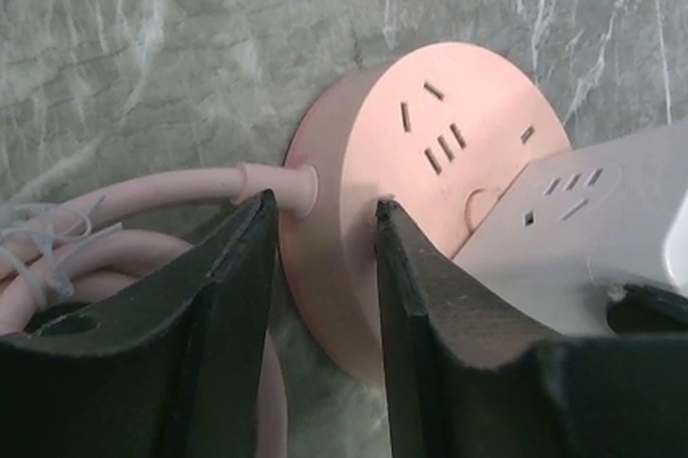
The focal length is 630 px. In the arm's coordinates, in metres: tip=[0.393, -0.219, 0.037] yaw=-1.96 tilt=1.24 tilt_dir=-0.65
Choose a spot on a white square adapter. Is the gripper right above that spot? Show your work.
White square adapter: at (675, 205)
Spot straight below the gripper: (324, 211)
Gap right in the picture ≈ 0.040 m
Gap up in the picture ≈ -0.002 m
Picture right, in the arm's axes = (cos(yaw), sin(yaw)) = (cos(-1.96), sin(-1.96)) = (-0.379, -0.925)
Picture up, in the arm's axes = (-sin(yaw), cos(yaw)) = (0.925, -0.379)
Move = gap right × picture right + gap up × picture up = 0.040 × (-0.379, -0.925) + (-0.002) × (0.925, -0.379) = (-0.017, -0.036) m
Target = tip + move = (0.393, -0.219) + (-0.017, -0.036) = (0.376, -0.255) m
Distance to move = √((-0.017)² + (-0.036)²) = 0.040 m
Lined up (within 0.02 m)? 0.040 ≥ 0.02, so no
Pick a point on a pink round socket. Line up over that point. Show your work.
Pink round socket: at (435, 131)
Spot straight below the gripper: (324, 211)
Gap right in the picture ≈ 0.031 m
Gap up in the picture ≈ 0.024 m
Picture right, in the arm's axes = (cos(yaw), sin(yaw)) = (cos(-1.96), sin(-1.96)) = (-0.379, -0.925)
Picture up, in the arm's axes = (-sin(yaw), cos(yaw)) = (0.925, -0.379)
Move = gap right × picture right + gap up × picture up = 0.031 × (-0.379, -0.925) + 0.024 × (0.925, -0.379) = (0.010, -0.038) m
Target = tip + move = (0.393, -0.219) + (0.010, -0.038) = (0.403, -0.257) m
Distance to move = √(0.010² + (-0.038)²) = 0.039 m
Already lined up (within 0.02 m)? 0.039 ≥ 0.02, so no
